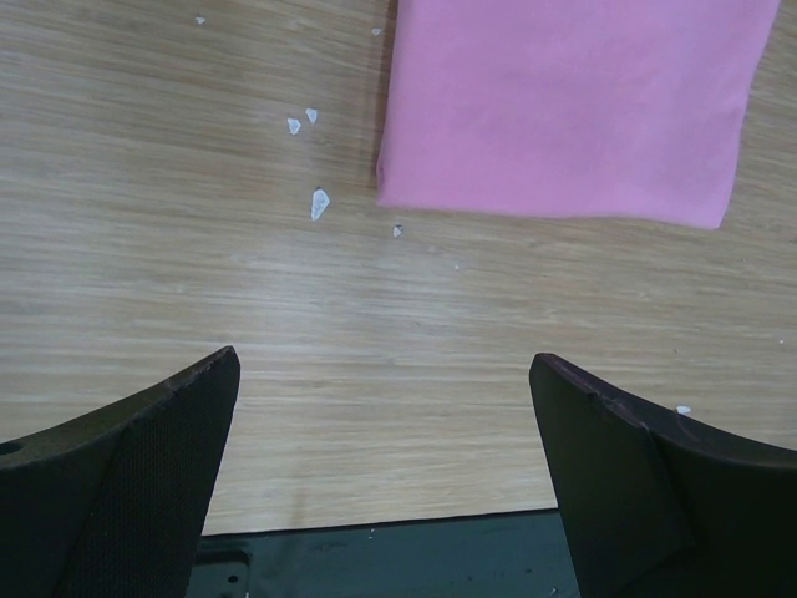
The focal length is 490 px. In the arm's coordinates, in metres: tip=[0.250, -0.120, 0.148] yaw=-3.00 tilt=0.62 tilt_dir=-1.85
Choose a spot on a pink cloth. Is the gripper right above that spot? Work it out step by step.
Pink cloth: at (561, 109)
Where the gripper would land: (321, 260)
Offset right in the image ≈ 0.127 m
Offset up in the image ≈ 0.081 m
Image right, in the arm's axes = (cos(yaw), sin(yaw)) = (cos(-3.00), sin(-3.00)) = (-0.990, -0.141)
Image up, in the arm's axes = (-sin(yaw), cos(yaw)) = (0.141, -0.990)
Move = offset right × image right + offset up × image up = 0.127 × (-0.990, -0.141) + 0.081 × (0.141, -0.990) = (-0.114, -0.098) m
Goal = tip + move = (0.250, -0.120) + (-0.114, -0.098) = (0.136, -0.218) m
Distance to move = √((-0.114)² + (-0.098)²) = 0.150 m
Lined up (within 0.02 m)? 0.150 ≥ 0.02, so no
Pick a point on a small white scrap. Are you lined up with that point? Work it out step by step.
Small white scrap: at (319, 196)
Where the gripper would land: (321, 260)
Offset right in the image ≈ 0.000 m
Offset up in the image ≈ 0.035 m
Image right, in the arm's axes = (cos(yaw), sin(yaw)) = (cos(-3.00), sin(-3.00)) = (-0.990, -0.141)
Image up, in the arm's axes = (-sin(yaw), cos(yaw)) = (0.141, -0.990)
Move = offset right × image right + offset up × image up = 0.000 × (-0.990, -0.141) + 0.035 × (0.141, -0.990) = (0.005, -0.035) m
Goal = tip + move = (0.250, -0.120) + (0.005, -0.035) = (0.255, -0.155) m
Distance to move = √(0.005² + (-0.035)²) = 0.035 m
Lined up (within 0.02 m)? 0.035 ≥ 0.02, so no
